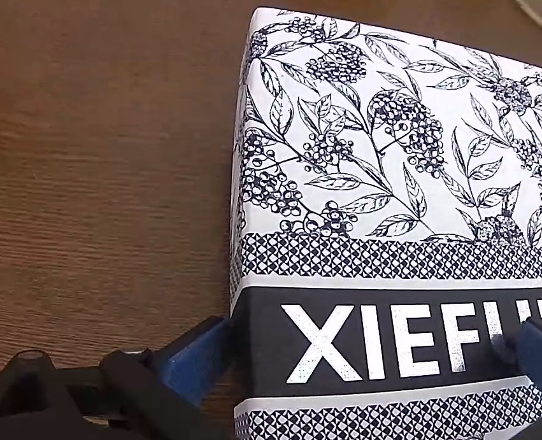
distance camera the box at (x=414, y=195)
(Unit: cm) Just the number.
15.4
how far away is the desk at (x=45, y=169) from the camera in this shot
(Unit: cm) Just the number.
24.1
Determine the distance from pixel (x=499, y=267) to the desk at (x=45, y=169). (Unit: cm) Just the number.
22.7
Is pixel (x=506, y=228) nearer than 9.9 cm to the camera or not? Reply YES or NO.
NO.
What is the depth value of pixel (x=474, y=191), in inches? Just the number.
6.3
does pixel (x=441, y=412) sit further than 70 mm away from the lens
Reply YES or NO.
YES.
